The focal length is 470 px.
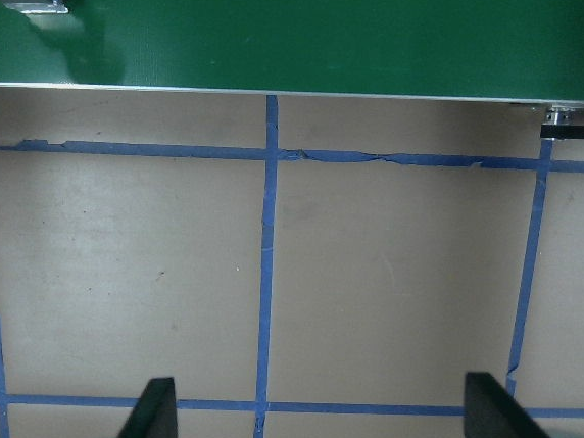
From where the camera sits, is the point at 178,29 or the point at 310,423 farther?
the point at 310,423

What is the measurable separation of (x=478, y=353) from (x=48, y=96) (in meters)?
0.449

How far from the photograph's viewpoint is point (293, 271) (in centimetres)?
43.2

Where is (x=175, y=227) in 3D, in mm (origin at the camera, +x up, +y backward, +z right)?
(-7, -419, -104)

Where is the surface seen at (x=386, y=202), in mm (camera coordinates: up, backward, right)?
(14, -421, 83)

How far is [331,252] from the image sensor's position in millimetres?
429

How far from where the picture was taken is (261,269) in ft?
1.412

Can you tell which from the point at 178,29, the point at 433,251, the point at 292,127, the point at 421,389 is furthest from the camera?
the point at 421,389

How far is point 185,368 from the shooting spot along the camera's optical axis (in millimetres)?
448

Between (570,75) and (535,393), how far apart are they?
0.999 feet

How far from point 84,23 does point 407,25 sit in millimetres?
219

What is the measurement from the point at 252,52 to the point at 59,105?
18.4 centimetres

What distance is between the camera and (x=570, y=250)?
1.433 ft

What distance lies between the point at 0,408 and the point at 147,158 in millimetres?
285

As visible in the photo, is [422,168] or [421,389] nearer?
[422,168]

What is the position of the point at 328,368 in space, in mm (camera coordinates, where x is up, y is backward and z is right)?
(-141, -453, 34)

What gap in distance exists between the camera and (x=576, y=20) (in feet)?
1.066

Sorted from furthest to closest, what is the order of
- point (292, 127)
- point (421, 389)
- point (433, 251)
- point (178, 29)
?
point (421, 389), point (433, 251), point (292, 127), point (178, 29)

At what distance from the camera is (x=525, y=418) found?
0.387 ft

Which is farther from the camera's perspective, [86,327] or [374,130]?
[86,327]

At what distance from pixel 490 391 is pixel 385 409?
0.361 metres

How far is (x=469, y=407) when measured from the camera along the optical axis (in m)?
0.142

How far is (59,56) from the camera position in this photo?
0.318 m
